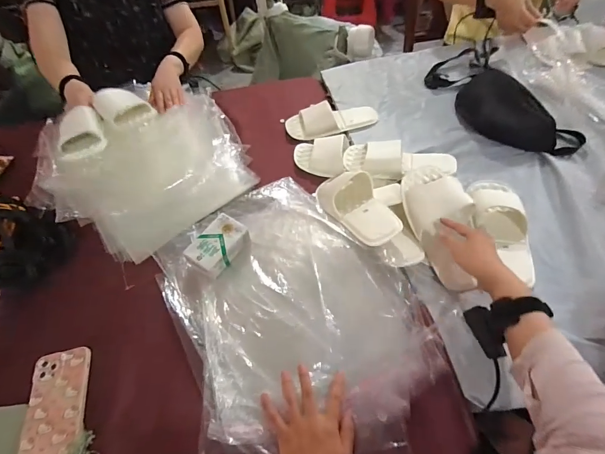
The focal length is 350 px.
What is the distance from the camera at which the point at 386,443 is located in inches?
17.45

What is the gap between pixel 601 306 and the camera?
0.520 metres

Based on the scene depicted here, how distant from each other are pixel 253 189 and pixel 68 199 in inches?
14.22

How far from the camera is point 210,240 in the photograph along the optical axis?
24.09 inches

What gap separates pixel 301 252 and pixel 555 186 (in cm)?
50.7

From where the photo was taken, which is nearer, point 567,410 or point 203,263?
point 567,410

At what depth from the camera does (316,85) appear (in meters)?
1.063

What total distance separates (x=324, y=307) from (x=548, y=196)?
488mm

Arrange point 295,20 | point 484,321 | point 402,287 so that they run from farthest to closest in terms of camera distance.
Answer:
point 295,20 > point 402,287 > point 484,321

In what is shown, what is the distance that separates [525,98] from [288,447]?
81.7 cm

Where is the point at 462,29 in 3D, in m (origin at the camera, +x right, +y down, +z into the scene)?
(0.536, -0.660, 1.203)

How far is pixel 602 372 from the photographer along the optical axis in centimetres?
48.4

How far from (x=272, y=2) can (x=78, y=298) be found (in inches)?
47.86

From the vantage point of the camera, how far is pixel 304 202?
688 mm

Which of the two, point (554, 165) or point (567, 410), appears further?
point (554, 165)

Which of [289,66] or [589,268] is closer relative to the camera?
[589,268]

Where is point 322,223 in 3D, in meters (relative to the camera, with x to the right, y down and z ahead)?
(0.037, -0.005, 0.635)

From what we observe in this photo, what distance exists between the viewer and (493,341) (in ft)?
1.498

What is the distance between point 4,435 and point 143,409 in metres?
0.178

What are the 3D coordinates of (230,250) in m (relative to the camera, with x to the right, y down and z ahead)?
(-0.128, 0.042, 0.617)

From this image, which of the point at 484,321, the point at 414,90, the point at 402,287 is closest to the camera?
the point at 484,321

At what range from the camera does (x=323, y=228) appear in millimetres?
629

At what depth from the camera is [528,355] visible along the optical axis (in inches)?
14.72
